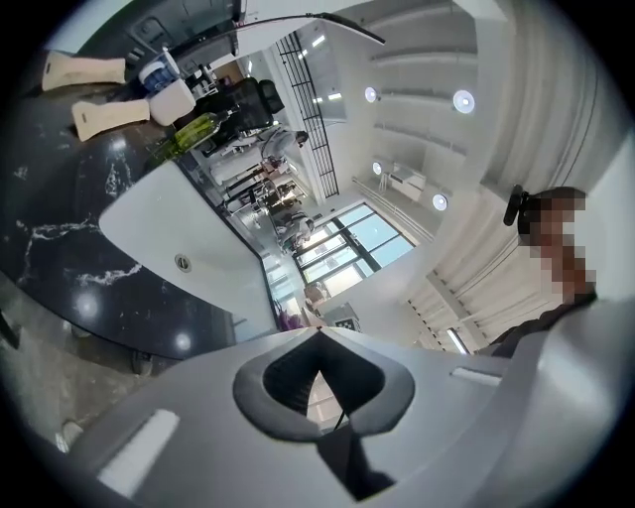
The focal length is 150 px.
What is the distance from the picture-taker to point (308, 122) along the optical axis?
4.127 metres

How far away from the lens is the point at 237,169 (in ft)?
6.210

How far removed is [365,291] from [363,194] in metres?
4.043

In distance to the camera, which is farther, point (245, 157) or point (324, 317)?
point (324, 317)

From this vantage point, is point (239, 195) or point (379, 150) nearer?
point (239, 195)

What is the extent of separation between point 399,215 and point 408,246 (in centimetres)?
113.3

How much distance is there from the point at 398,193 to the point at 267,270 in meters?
5.978

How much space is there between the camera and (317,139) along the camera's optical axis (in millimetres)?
4593

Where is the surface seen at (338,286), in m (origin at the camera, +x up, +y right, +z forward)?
(-1.022, 0.657, 4.514)

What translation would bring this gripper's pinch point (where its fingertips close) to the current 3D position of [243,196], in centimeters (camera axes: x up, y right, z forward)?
(23.8, -25.0, 33.7)

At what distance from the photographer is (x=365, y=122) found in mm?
4220

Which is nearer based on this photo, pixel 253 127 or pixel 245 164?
pixel 253 127

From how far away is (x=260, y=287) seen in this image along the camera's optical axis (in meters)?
0.475

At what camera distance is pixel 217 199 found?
16.55 inches

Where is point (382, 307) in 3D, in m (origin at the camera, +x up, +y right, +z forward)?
(-1.548, 1.859, 3.956)

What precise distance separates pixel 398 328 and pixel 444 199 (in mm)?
3842

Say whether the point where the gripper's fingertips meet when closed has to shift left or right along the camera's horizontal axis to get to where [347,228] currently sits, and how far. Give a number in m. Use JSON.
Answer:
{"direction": "right", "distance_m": 1.096}

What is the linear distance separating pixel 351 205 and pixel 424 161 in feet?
10.144

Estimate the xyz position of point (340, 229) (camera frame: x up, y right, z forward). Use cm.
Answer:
(85.0, 84.7, 535.5)

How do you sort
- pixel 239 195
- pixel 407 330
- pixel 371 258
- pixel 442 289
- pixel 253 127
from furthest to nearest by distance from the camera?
pixel 371 258 > pixel 407 330 > pixel 442 289 > pixel 253 127 > pixel 239 195

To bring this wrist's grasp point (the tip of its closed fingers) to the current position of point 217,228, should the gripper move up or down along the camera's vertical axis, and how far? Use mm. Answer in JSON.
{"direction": "up", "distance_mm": 125}

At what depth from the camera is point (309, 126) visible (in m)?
4.237

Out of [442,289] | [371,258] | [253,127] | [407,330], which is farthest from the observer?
[371,258]

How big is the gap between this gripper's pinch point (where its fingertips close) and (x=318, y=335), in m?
0.018

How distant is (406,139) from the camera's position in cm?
396.1

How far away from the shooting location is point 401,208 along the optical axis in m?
4.692

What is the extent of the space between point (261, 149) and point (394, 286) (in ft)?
14.875
